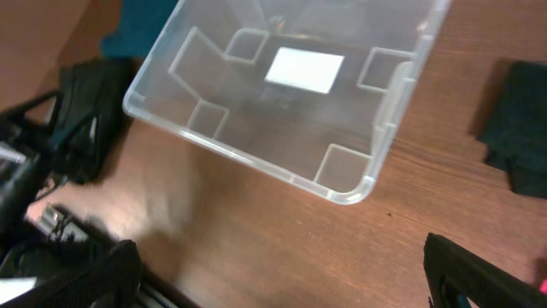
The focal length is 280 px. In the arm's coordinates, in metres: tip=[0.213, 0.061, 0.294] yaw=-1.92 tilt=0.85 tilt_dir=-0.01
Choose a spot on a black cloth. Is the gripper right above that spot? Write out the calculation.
Black cloth: at (514, 135)
Spot straight below the gripper: (353, 257)
Error right in the picture ≈ 0.192 m
Error up in the picture ≈ 0.131 m
Picture right, in the arm's axes = (cos(yaw), sin(yaw)) = (cos(-1.92), sin(-1.92)) = (-0.342, -0.940)
Picture up, in the arm's axes = (-sin(yaw), cos(yaw)) = (0.940, -0.342)
Move = error right × picture right + error up × picture up = 0.192 × (-0.342, -0.940) + 0.131 × (0.940, -0.342) = (0.057, -0.225) m
Goal = tip + move = (0.213, 0.061) + (0.057, -0.225) = (0.270, -0.164) m
Distance to move = √(0.057² + (-0.225)²) = 0.232 m
Lined up (within 0.02 m)? 0.232 ≥ 0.02, so no
